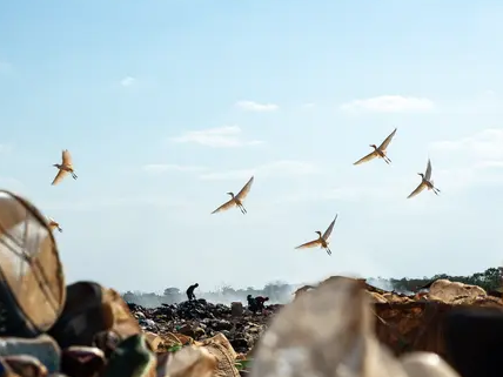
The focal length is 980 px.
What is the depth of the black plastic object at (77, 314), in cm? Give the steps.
Edge pixels: (80, 281), (80, 345)
Real size ≈ 23.5 cm
Apparent size = 345 - 281 = 64 px
Distance = focal length * real size / apparent size = 980 * 23.5 / 64 = 359.8 cm
